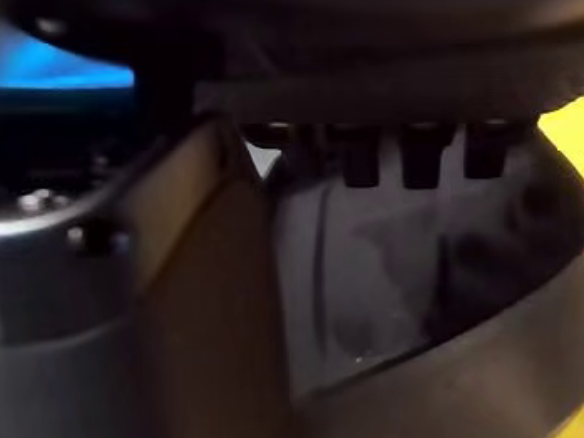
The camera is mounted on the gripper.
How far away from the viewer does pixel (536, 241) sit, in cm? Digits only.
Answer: 11.2
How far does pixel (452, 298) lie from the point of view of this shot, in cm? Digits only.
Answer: 11.3
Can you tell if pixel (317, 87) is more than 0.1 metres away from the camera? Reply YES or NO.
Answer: NO
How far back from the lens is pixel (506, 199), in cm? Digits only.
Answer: 12.2
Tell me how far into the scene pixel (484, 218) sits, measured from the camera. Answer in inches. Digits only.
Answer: 4.8
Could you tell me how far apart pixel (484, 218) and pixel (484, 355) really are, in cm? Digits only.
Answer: 4.0
